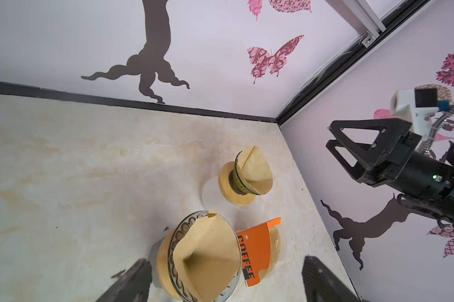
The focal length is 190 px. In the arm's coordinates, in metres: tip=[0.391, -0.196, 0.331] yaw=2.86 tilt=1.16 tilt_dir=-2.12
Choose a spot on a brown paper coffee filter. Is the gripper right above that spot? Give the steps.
Brown paper coffee filter: at (254, 171)
Where the gripper would land: (125, 296)
Gap right in the image: about 0.187 m
Gap up in the image: about 0.213 m
Image right, in the arm's axes = (cos(yaw), sin(yaw)) = (cos(2.86), sin(2.86)) = (-0.961, 0.278)
Image up, in the arm's axes = (-sin(yaw), cos(yaw)) = (-0.278, -0.961)
Move = gap right * image right + gap up * image up = 0.187 * (-0.961, 0.278) + 0.213 * (-0.278, -0.961) = (-0.239, -0.153) m
New position = tip + move = (0.391, -0.196) + (-0.239, -0.153) = (0.152, -0.349) m
Distance to move = sqrt((-0.239)^2 + (-0.153)^2) = 0.284 m
Lined up (within 0.02 m)? 0.284 >= 0.02, so no
